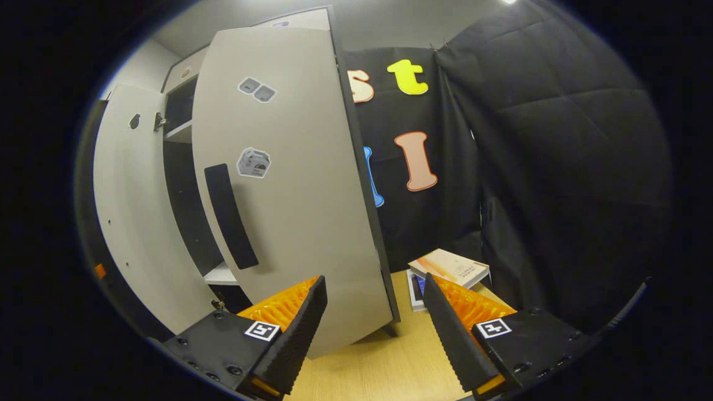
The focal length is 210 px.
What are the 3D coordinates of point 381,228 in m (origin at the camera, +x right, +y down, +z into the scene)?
(0.103, 0.134, 0.809)

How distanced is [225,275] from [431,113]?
106.2 cm

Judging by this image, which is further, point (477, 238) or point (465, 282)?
point (477, 238)

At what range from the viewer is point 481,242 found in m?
0.808

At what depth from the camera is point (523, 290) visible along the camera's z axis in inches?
22.27

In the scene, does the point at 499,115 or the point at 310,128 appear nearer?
the point at 310,128

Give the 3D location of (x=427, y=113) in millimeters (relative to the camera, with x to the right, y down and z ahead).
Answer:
(330, -464, 812)

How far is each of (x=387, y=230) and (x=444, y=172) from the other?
40.3 centimetres

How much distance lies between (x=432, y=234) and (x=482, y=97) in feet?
2.420

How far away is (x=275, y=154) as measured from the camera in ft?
0.853

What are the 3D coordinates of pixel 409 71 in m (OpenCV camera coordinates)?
(0.255, -0.743, 0.782)

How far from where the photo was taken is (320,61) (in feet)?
0.853

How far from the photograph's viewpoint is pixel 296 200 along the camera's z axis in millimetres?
280

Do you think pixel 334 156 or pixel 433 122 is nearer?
pixel 334 156

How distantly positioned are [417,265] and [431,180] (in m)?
0.434

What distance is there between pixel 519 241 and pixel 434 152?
24.02 inches

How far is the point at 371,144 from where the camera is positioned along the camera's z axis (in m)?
0.779

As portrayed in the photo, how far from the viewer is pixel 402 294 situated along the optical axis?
63.1 centimetres

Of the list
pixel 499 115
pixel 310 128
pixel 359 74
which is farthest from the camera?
pixel 359 74

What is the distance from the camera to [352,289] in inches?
13.00

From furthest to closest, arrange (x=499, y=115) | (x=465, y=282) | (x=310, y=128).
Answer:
(x=499, y=115) → (x=465, y=282) → (x=310, y=128)

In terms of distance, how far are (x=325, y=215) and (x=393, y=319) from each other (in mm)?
330

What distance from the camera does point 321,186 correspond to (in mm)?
293
